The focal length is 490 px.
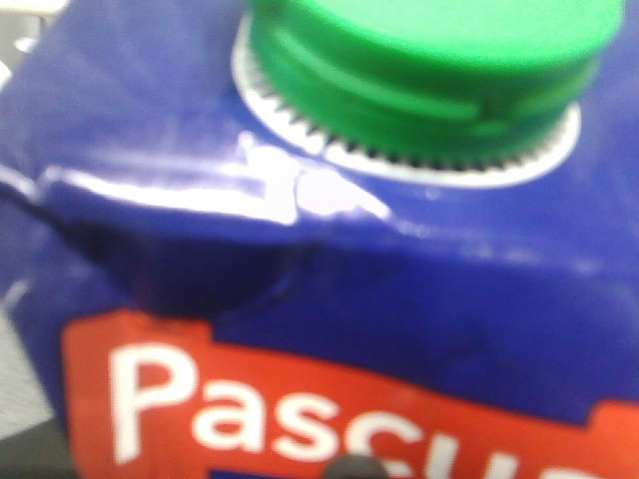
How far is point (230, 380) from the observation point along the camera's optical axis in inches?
1.28

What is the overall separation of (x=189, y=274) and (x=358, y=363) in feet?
0.038

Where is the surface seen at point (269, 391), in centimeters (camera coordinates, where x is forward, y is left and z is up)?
(3.2, 0.3, -1.1)

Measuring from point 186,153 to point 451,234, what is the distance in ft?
0.053

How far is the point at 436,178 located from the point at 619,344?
14mm

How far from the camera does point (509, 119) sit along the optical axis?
29 mm

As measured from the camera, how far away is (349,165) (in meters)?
0.030

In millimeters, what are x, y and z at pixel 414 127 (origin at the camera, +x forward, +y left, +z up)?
(29, -6, 5)

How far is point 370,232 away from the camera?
28 millimetres

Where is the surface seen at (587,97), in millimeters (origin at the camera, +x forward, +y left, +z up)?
(33, -18, 8)

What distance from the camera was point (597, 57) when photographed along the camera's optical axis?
3.0cm

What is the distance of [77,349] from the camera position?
33 mm

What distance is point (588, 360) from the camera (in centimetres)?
2.9

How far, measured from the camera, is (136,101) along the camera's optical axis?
0.030 m

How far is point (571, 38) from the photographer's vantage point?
29mm

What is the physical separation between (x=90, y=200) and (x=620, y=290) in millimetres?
30
